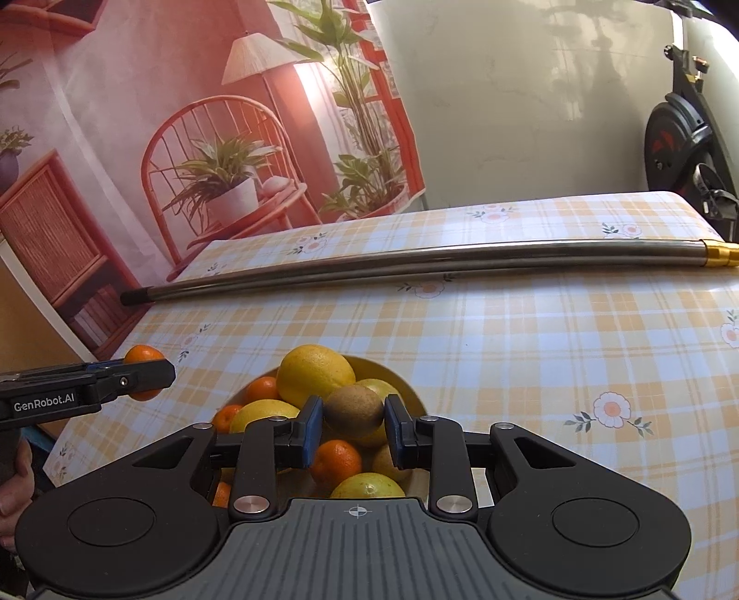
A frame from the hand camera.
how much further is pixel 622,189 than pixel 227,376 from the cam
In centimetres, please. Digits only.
69.1
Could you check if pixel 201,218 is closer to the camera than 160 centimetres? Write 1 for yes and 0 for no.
1
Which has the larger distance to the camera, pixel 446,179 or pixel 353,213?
pixel 446,179
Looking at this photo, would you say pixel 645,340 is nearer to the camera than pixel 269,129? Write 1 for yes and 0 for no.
1
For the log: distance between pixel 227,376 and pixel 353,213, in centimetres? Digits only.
83.7
